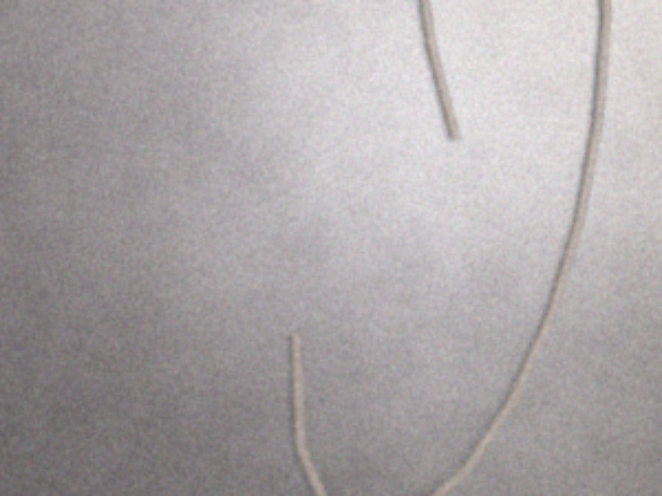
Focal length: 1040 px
Query: How far does the point at (332, 179) lie from the point of view of this shot?
Result: 311 mm
Query: How far back from the lens is the point at (605, 411)?
Result: 314 mm
Query: Looking at this photo, what's the depth of the point at (499, 356)?
Result: 314 mm
Query: Tell me the distance between the camera and the point at (541, 289).
Result: 312 mm
